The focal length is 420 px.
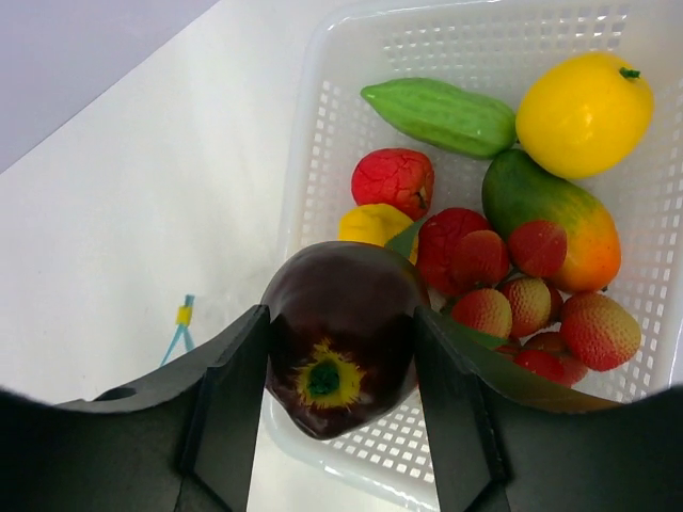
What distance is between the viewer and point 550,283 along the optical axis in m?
0.30

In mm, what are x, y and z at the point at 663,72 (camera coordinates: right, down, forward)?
(200, -119, 261)

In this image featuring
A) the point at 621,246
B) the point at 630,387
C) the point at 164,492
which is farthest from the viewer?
the point at 621,246

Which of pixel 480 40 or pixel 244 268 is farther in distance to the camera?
pixel 244 268

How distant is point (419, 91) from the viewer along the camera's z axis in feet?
1.09

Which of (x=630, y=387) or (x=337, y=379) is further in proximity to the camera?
(x=630, y=387)

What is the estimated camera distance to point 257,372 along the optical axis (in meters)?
0.12

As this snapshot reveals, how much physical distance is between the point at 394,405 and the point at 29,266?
0.71 meters

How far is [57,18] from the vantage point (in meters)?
0.45

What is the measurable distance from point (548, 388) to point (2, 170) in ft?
2.80

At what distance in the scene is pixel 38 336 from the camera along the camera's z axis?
627 mm

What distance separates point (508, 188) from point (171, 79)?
0.43 m

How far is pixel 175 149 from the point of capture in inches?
20.21

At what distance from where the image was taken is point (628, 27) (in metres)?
0.26

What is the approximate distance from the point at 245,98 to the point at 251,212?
129 millimetres

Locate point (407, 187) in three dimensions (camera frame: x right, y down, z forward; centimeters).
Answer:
(4.7, -5.7, 32.3)

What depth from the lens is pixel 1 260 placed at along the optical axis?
2.193ft

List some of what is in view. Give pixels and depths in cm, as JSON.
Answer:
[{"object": "glossy maroon fruit", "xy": [338, 286], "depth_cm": 13.2}]
